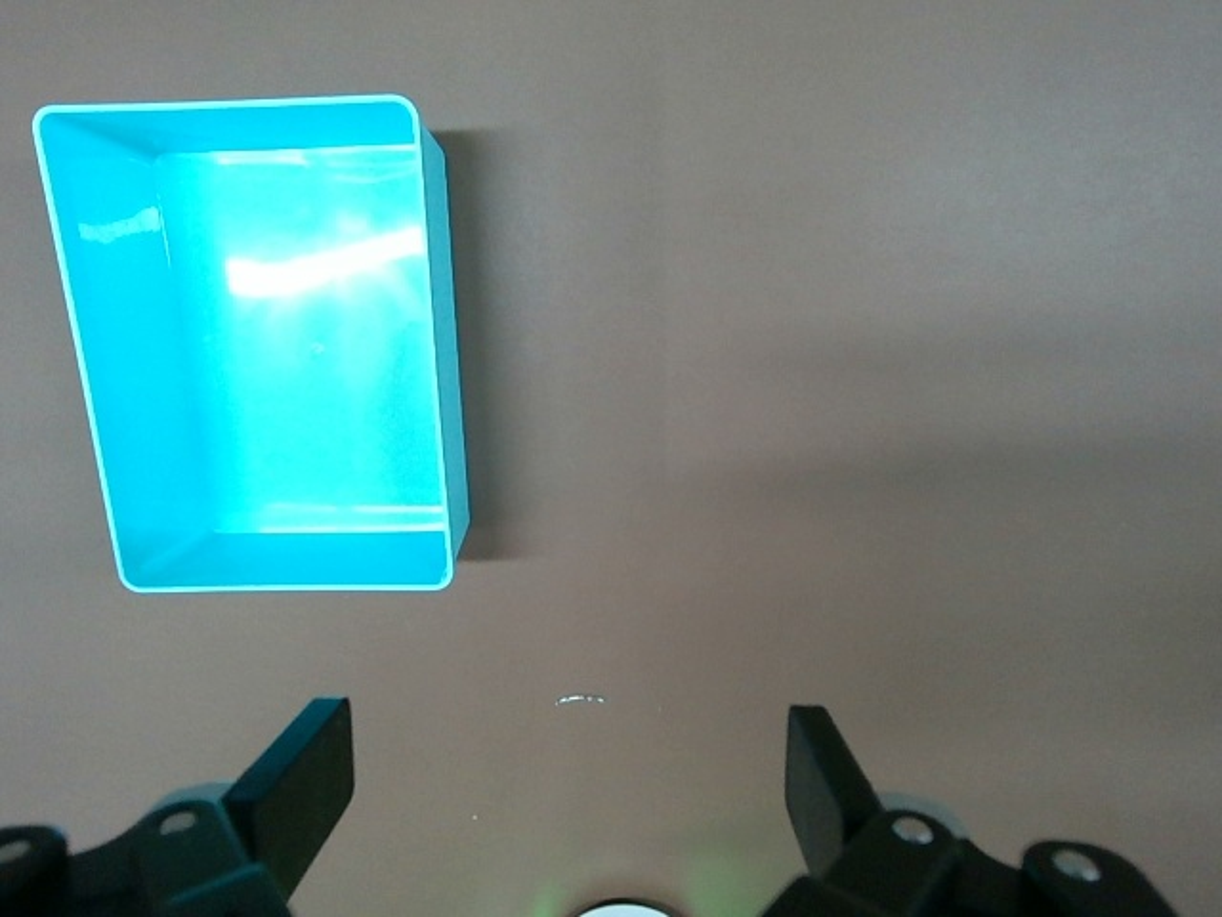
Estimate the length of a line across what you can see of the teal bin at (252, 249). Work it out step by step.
Actual size ≈ 32.5 cm
Edge pixels: (236, 103), (269, 589)
Size in pixels = √((269 − 236)² + (589 − 103)²) = 487 px
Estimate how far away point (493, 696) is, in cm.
65.3
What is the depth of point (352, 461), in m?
0.605
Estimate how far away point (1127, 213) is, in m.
0.547
